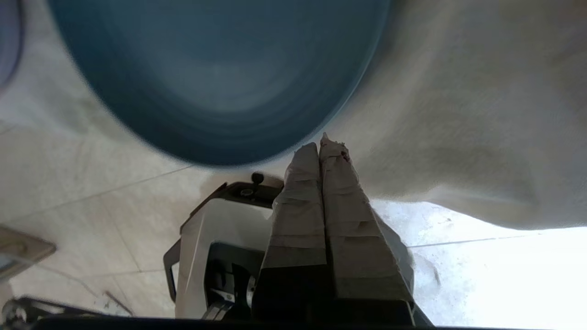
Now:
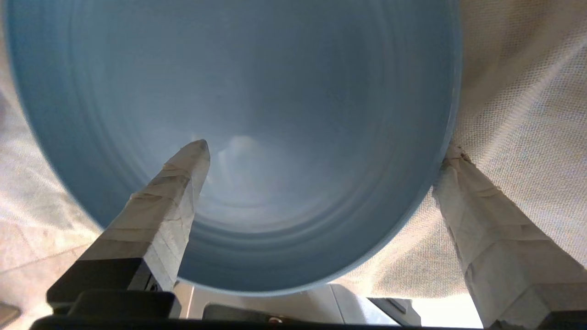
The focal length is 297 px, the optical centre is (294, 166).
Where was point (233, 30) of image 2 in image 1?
out of view
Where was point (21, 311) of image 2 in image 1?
[56, 248]
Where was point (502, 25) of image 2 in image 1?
out of view
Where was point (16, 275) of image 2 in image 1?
[52, 215]
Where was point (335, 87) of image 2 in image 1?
out of view
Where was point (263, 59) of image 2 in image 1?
out of view
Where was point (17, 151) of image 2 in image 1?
[41, 54]
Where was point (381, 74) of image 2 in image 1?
out of view
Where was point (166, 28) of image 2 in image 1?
out of view
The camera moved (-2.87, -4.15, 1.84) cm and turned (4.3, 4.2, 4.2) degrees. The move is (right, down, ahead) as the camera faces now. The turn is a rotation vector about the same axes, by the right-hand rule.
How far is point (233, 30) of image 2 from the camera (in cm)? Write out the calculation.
In image 1: out of view, so can't triangulate
Depth ≈ 11.6 cm
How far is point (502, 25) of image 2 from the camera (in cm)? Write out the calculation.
In image 1: out of view, so can't triangulate
Depth ≈ 9.0 cm
